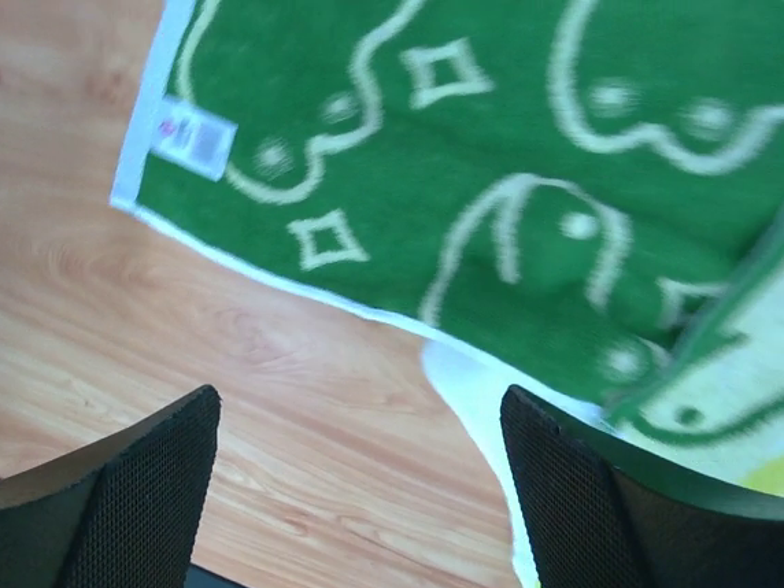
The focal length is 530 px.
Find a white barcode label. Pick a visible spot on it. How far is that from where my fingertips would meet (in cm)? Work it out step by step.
Where the fingertips would meet: at (360, 399), depth: about 14.9 cm
White barcode label: at (192, 137), depth: about 29.2 cm
Forward = object depth - fingertip depth = 29.2 - 14.9 = 14.3 cm
Right of the fingertips: about -9.4 cm
Down from the fingertips: about -12.5 cm
Distance = sqrt(forward^2 + right^2 + down^2) = sqrt(14.3^2 + (-9.4)^2 + (-12.5)^2) = 21.2 cm
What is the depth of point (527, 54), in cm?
25.8
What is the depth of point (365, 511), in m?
0.324
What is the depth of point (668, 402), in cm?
25.1
